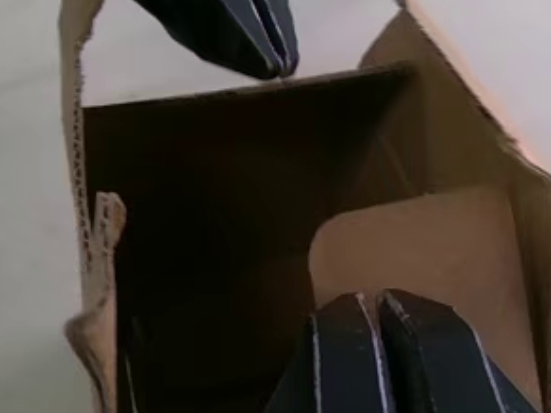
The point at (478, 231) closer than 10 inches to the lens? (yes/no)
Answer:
Yes.
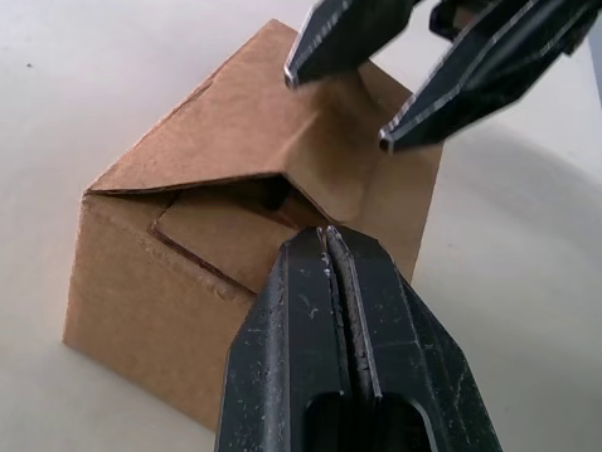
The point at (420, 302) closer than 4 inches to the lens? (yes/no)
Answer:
Yes.
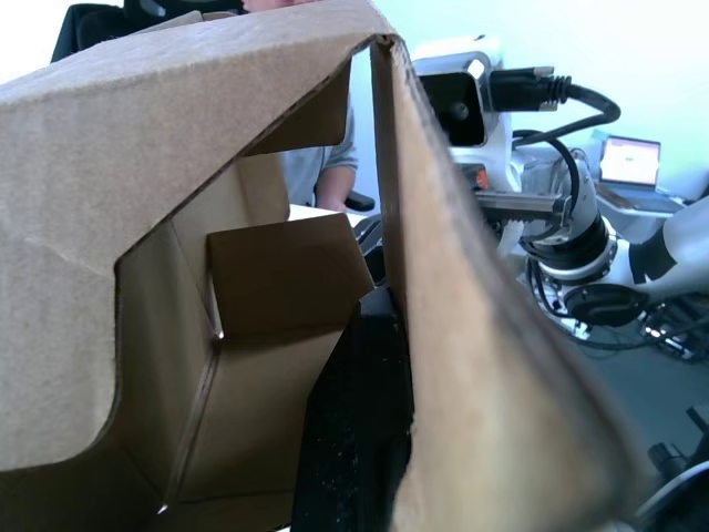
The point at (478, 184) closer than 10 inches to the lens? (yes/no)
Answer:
Yes.
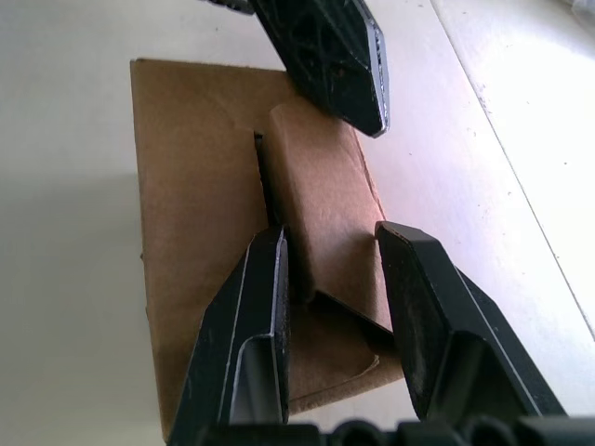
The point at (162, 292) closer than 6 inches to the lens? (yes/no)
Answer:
Yes.
